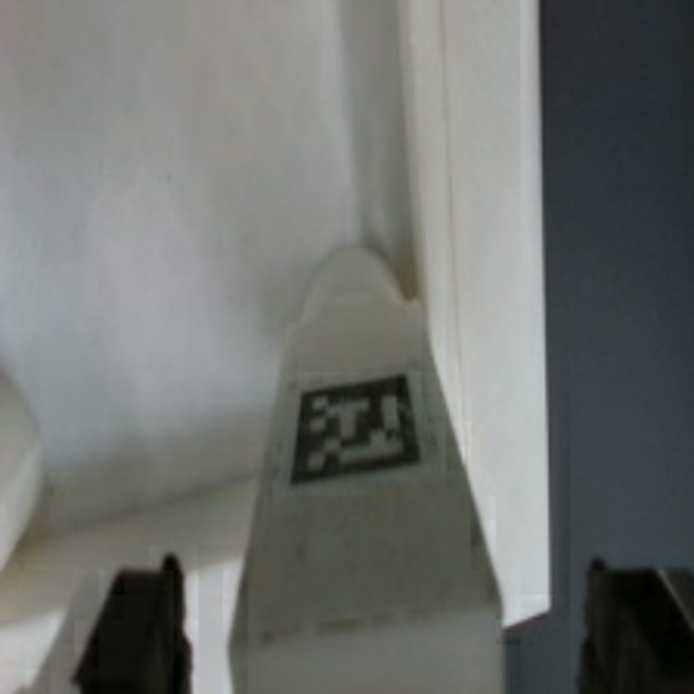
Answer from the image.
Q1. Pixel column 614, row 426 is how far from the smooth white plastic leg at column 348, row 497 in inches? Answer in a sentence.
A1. Measured point to point, the smooth white plastic leg at column 348, row 497 and pixel column 614, row 426 are 4.7in apart.

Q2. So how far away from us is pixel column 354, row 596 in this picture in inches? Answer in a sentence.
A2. In camera coordinates, pixel column 354, row 596 has a depth of 2.4in.

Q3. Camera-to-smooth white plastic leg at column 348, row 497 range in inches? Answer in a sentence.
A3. Looking through the camera, the smooth white plastic leg at column 348, row 497 is about 2.9in away.

